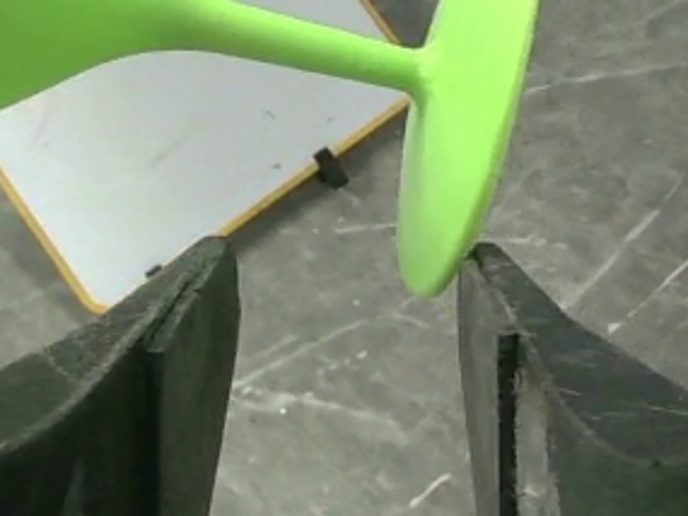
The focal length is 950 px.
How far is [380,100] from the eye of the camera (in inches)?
27.82

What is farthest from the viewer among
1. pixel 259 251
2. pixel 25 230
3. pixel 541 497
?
pixel 25 230

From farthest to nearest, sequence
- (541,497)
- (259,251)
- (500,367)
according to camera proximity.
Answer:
(259,251), (500,367), (541,497)

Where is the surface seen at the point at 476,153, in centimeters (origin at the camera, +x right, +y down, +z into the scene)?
(1.8, -1.4, 12.6)

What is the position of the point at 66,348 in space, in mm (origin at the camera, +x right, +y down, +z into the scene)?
(-29, 9, 101)

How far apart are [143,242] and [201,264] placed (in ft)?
1.897

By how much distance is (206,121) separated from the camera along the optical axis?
0.702 metres

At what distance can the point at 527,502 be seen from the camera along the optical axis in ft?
0.268

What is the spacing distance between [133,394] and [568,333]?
0.046 metres

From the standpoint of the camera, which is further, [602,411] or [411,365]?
[411,365]

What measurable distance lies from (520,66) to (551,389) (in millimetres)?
52

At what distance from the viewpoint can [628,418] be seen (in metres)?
0.079

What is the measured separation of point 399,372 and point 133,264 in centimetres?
20.9

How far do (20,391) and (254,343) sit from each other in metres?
0.589

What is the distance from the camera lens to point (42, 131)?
697mm

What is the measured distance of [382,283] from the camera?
667 millimetres

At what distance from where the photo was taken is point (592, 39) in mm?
712

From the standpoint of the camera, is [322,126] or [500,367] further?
[322,126]

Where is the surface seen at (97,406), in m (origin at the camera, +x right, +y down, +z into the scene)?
(-0.022, 0.013, 0.086)

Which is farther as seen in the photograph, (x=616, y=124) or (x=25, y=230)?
(x=25, y=230)

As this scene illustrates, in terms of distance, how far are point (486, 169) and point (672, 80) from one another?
60.2 centimetres

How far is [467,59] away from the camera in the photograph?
138mm

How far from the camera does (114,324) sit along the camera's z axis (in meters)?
0.108
